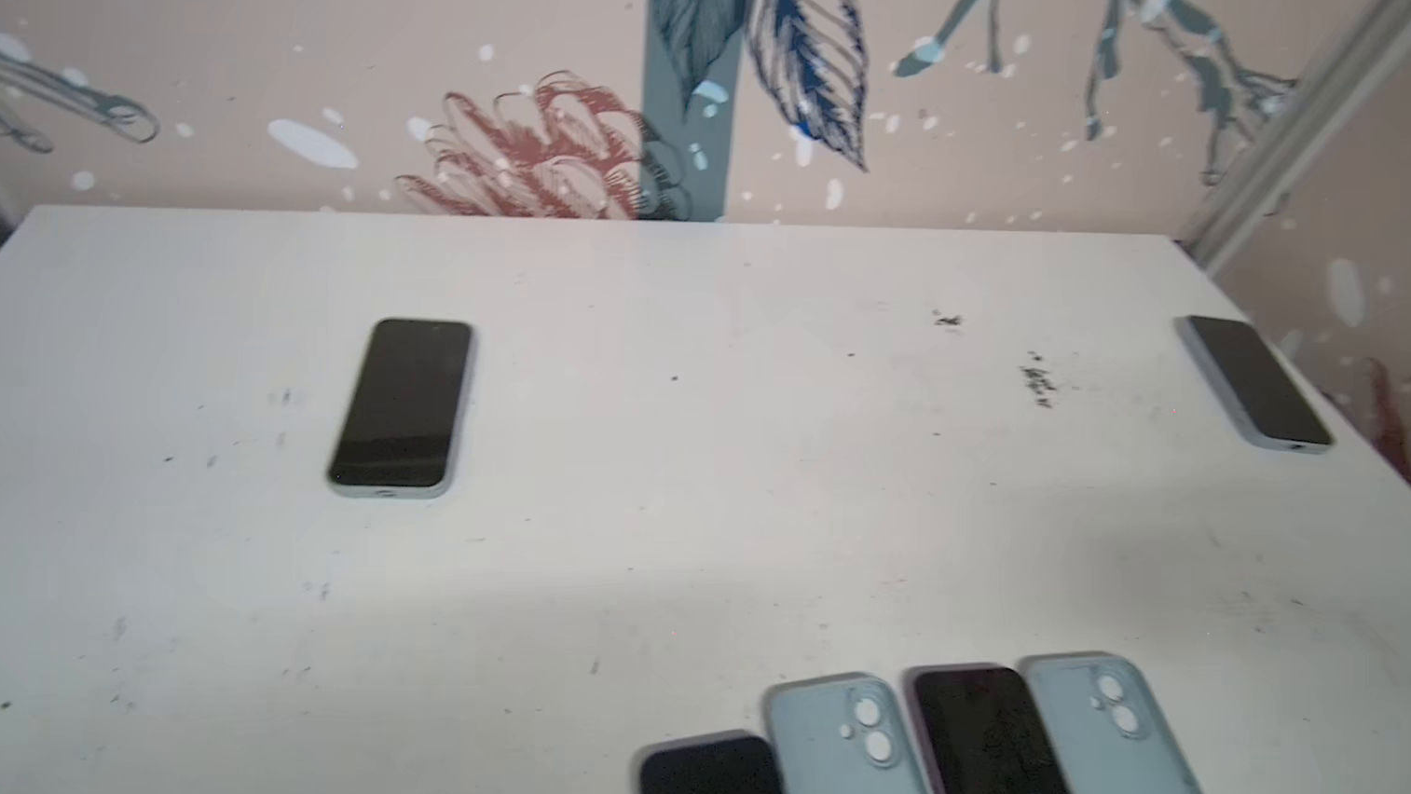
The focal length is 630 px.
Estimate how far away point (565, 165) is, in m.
0.578
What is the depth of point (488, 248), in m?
0.556
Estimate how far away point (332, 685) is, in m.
0.327
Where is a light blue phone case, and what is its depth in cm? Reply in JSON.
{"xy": [402, 407], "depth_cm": 42.5}
